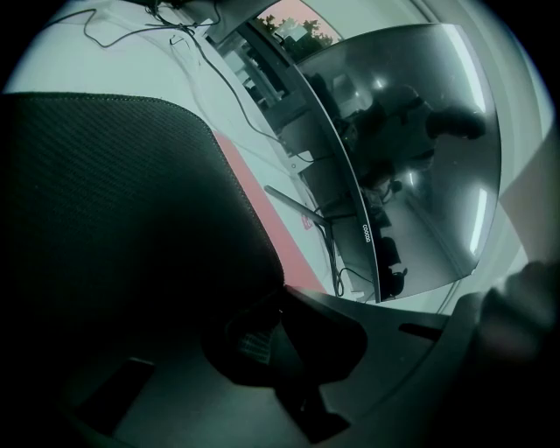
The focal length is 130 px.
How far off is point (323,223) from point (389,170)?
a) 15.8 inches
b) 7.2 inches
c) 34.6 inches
b
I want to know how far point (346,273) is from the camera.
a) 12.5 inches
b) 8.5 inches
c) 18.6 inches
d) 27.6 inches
c
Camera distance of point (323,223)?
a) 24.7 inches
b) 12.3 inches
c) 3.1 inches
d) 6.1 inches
b
